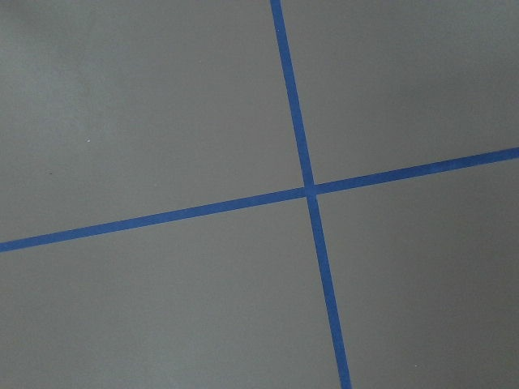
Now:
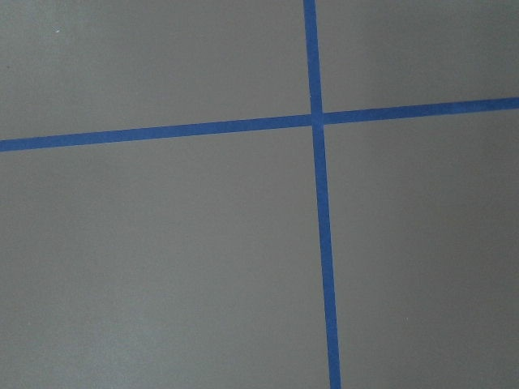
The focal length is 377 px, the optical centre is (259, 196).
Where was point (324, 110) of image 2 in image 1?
[316, 182]
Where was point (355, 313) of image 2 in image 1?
[367, 364]
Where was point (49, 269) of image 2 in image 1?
[90, 342]
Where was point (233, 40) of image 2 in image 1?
[232, 131]
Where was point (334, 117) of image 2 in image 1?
[325, 187]
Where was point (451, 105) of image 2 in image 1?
[429, 166]
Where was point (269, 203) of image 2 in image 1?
[276, 268]
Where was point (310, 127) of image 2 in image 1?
[304, 198]
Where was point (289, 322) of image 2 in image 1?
[306, 377]
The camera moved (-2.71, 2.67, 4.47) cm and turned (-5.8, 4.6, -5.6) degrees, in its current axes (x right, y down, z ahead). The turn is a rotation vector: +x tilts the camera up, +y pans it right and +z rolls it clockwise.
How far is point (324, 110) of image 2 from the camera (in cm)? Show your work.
In image 1: (316, 182)
Lens distortion: small
With the camera's turn undone = (316, 182) rotated by (5.8, -4.6, 5.6) degrees = (289, 148)
Disparity in y = 148 - 110 = 38 px
Pixels from centre = 148 - 196 = -48 px
Depth = (focal length · move down - pixels from centre · move ahead) / disparity = (377 · 2.67 - (-48) · 4.47) / 38 = (1006.59 - (-214.56)) / 38 = 1221.15 / 38 = 32.1 cm
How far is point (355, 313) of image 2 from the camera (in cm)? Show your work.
In image 1: (367, 364)
Lens distortion: small
With the camera's turn undone = (367, 364) rotated by (5.8, -4.6, 5.6) degrees = (317, 325)
Disparity in x = 317 - 355 = -38 px
Pixels from centre = 317 - 259 = 58 px
Depth = (focal length · move right - pixels from centre · move ahead) / disparity = (377 · (-2.71) - 58 · 4.47) / (-38) = (-1021.67 - 259.26) / (-38) = -1280.93 / (-38) = 33.7 cm
